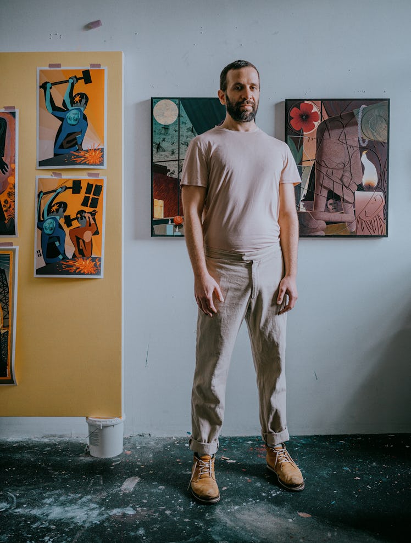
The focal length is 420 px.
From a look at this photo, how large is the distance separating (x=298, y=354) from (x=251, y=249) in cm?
80

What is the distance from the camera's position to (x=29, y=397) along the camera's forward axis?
1.97m

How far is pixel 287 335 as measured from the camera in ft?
7.07

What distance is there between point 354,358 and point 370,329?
0.17 metres

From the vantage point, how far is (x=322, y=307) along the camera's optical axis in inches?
84.5

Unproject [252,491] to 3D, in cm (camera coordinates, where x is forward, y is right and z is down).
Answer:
(161, 18, 84)

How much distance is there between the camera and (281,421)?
5.58 ft

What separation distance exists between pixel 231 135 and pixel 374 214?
35.4 inches

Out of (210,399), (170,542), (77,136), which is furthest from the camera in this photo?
(77,136)

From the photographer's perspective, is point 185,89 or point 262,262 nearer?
point 262,262

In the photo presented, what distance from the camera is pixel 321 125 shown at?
206cm

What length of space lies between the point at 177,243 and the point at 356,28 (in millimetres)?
1378

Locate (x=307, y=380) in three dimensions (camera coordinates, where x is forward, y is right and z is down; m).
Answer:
(2.14, 0.52, 0.55)

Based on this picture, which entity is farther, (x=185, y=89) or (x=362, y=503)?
(x=185, y=89)

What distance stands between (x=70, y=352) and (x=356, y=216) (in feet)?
4.99

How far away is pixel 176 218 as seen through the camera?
2.06 m

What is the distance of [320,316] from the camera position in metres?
2.15

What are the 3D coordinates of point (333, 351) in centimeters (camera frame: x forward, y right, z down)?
(215, 65, 41)

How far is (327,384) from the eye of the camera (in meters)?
2.14

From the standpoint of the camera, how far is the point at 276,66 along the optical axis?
2.07 meters

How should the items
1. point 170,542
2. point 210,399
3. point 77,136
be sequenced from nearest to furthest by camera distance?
point 170,542 → point 210,399 → point 77,136

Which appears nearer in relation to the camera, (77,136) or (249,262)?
(249,262)

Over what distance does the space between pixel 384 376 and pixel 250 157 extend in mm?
1337
